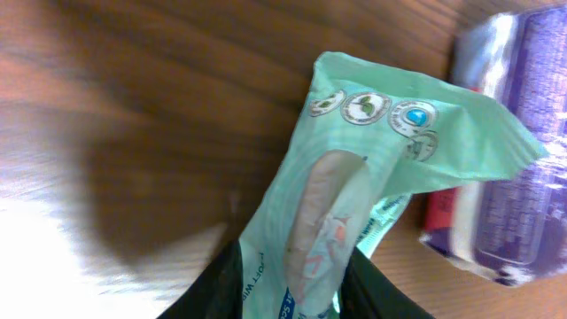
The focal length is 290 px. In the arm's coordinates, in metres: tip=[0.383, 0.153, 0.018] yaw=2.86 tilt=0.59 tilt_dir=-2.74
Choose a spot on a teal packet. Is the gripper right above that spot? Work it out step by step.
Teal packet: pixel (400, 136)
Spot straight below the gripper: (280, 263)
Offset right in the picture ≈ 0.031 m
Offset up in the picture ≈ 0.042 m
Picture right, in the arm's axes = (cos(yaw), sin(yaw)) = (cos(2.86), sin(2.86)) = (-0.961, 0.278)
Picture up, in the arm's axes = (-sin(yaw), cos(yaw)) = (-0.278, -0.961)
Move = offset right × picture right + offset up × picture up = 0.031 × (-0.961, 0.278) + 0.042 × (-0.278, -0.961) = (-0.041, -0.032) m
Target = tip + move = (0.383, 0.153) + (-0.041, -0.032) = (0.342, 0.121) m
Length of the move = √((-0.041)² + (-0.032)²) = 0.052 m
Lined up (within 0.02 m)? 0.052 ≥ 0.02, so no
